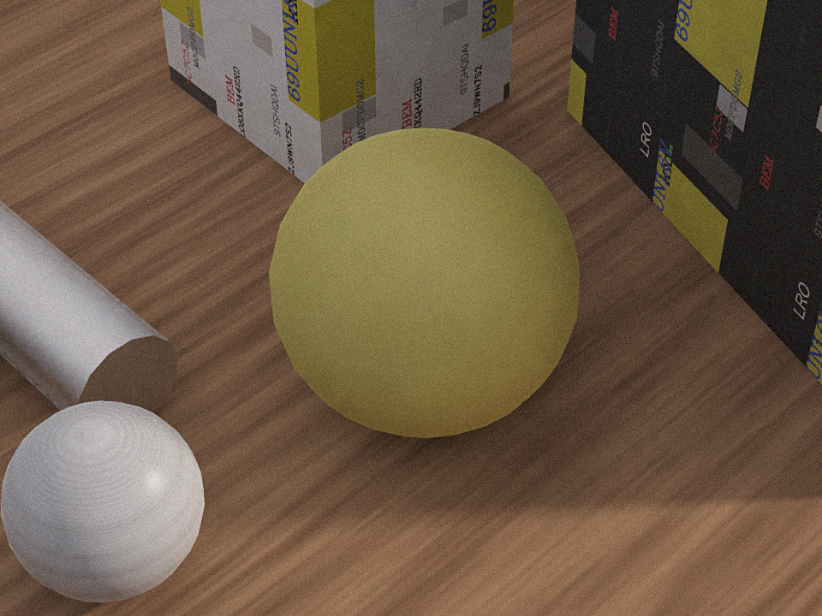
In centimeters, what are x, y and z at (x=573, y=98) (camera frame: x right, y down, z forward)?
(4.4, -5.7, 43.5)

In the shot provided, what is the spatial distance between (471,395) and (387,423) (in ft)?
0.065

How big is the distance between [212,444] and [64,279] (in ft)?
0.163

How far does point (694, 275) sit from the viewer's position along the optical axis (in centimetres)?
39.3

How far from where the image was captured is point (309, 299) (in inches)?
12.55

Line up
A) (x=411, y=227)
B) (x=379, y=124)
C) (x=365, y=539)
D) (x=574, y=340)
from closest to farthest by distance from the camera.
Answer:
(x=411, y=227)
(x=365, y=539)
(x=574, y=340)
(x=379, y=124)

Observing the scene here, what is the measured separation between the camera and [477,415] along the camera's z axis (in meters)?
0.327

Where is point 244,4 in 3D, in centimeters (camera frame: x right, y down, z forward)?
(-4.2, -7.6, 39.8)

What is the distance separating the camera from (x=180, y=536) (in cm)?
30.7

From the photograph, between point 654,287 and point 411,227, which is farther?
point 654,287

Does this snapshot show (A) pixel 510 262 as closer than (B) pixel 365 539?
Yes

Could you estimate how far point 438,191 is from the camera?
314 millimetres

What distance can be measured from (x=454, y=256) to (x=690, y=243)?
0.365 feet

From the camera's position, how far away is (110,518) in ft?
0.975

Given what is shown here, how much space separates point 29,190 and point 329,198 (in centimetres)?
12.8

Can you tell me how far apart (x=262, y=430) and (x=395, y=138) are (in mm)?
75

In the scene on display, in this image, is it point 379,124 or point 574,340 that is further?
point 379,124

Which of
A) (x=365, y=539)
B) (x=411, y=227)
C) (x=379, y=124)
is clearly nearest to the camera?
(x=411, y=227)

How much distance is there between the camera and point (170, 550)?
0.306 m

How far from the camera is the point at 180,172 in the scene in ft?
1.386

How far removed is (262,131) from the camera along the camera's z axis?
423 millimetres

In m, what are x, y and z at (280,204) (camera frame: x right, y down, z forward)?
(-0.034, -0.027, 0.413)

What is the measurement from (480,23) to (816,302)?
121 mm
